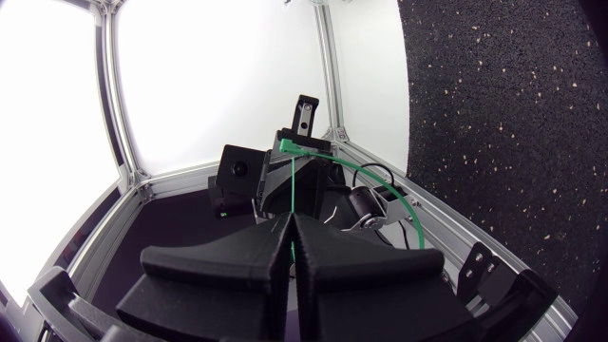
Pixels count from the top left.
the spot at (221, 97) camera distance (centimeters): 65
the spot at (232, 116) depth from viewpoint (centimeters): 68
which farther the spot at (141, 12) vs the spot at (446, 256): spot at (141, 12)
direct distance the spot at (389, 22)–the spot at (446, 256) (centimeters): 47
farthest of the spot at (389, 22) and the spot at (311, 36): spot at (311, 36)
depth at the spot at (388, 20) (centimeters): 35
